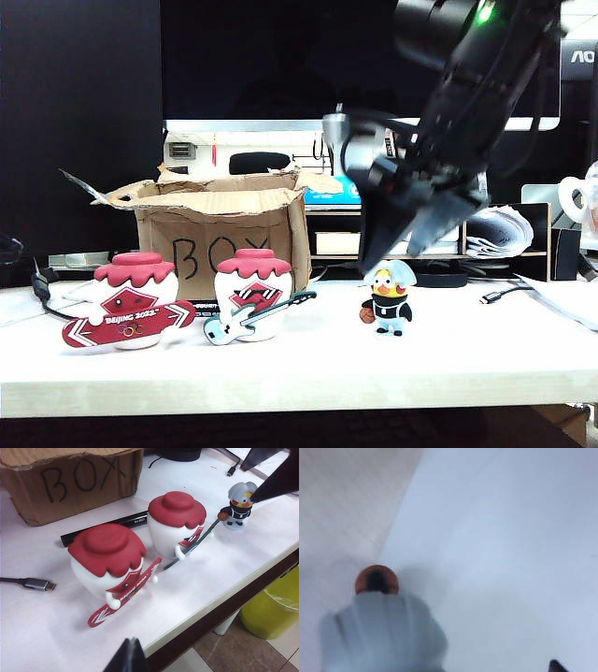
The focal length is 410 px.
side-to-side offset of the doll at [385, 663] from fingertips
Answer in millimeters. Tell me briefly. Answer: From here, 1 mm left.
